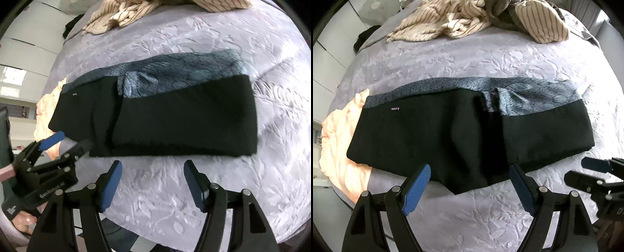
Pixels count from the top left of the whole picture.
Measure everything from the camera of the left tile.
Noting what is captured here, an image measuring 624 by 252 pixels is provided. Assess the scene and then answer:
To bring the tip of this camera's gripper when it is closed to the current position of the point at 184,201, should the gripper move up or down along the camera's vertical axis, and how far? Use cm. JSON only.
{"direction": "down", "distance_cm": 7.3}

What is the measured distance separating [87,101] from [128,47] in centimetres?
17.7

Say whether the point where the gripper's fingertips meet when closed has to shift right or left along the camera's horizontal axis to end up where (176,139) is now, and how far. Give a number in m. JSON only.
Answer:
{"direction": "right", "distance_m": 0.034}

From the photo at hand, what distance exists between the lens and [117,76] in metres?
0.241

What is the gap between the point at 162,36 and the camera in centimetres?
20.3

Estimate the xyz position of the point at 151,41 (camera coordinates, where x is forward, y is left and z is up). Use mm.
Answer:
(214, 2, 205)

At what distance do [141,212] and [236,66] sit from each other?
0.309m

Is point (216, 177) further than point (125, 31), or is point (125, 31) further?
point (125, 31)

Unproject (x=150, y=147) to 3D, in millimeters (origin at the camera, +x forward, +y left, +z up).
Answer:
(192, 4, -25)

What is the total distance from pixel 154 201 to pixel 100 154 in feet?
0.477

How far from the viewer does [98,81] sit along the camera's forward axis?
26.0 cm

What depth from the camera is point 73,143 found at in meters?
0.306

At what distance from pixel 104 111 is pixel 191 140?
0.619ft

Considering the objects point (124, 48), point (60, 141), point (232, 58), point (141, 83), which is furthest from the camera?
point (60, 141)

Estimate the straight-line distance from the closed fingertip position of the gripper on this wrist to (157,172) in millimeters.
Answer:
67

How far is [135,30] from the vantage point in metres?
0.244

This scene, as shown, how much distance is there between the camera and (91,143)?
16.0cm

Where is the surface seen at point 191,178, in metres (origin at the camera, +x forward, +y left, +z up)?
(0.092, -0.033, -0.039)

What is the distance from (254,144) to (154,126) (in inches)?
6.22

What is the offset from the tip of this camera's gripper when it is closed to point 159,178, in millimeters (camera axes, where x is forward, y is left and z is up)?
(58, -10, -39)

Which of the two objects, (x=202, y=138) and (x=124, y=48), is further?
(x=124, y=48)

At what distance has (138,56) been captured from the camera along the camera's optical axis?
228mm

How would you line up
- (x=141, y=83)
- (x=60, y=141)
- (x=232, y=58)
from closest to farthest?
(x=232, y=58) < (x=141, y=83) < (x=60, y=141)

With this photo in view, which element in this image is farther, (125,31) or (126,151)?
(125,31)

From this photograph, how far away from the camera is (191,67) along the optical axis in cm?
16.3

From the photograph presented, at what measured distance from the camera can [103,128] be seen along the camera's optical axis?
0.240 metres

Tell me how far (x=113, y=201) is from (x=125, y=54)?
1.150ft
